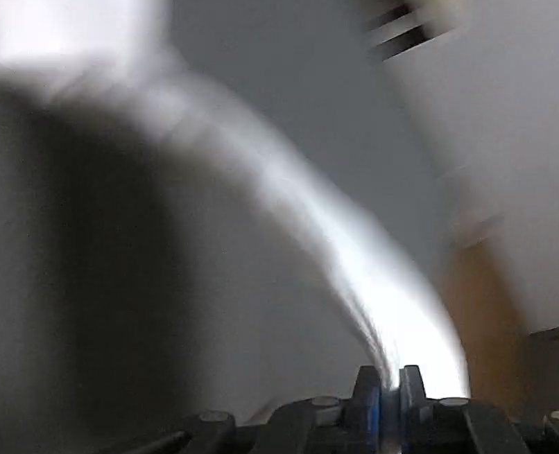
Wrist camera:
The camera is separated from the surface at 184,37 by 359 mm.
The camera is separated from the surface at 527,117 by 1750 mm.
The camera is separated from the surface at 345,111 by 513 mm.
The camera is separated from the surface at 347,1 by 577 mm.
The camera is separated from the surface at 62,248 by 249 mm.
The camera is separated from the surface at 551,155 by 1818 mm.
